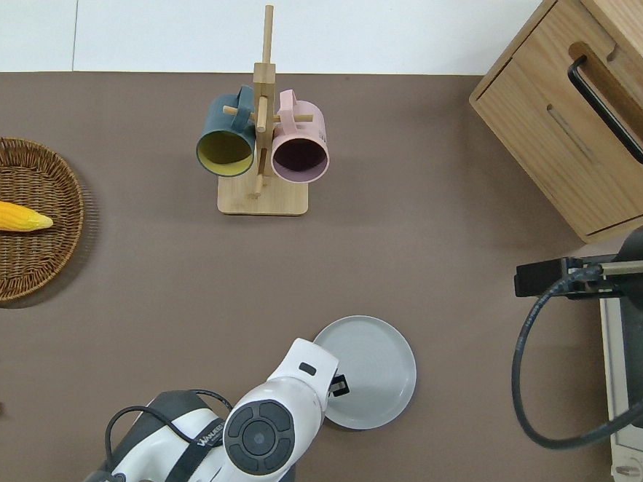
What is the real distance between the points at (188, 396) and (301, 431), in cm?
14.6
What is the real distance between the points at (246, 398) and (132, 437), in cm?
12.6
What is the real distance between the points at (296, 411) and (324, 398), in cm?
12.0
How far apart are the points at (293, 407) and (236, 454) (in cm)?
7.1
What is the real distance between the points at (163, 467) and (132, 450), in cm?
4.1
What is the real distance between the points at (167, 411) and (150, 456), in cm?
4.7
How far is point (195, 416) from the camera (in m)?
0.554
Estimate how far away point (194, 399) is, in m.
0.576
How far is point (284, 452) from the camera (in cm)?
48.1
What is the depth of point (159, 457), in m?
0.529
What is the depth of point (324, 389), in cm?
62.2
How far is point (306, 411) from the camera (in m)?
0.528
